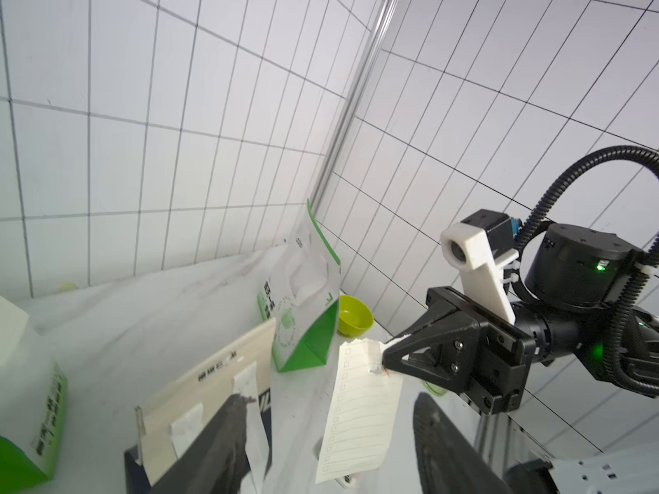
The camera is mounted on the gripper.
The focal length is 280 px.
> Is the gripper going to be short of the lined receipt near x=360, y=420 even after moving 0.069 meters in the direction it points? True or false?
true
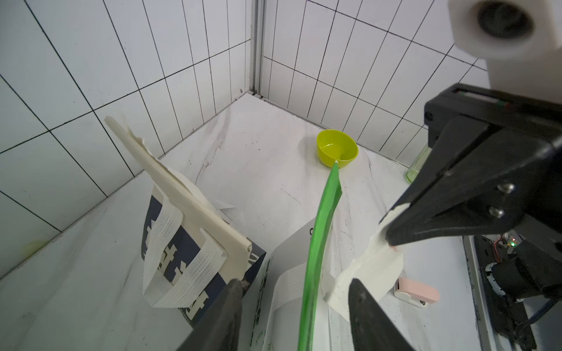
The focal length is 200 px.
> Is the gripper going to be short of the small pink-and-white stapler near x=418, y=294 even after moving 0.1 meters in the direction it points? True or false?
true
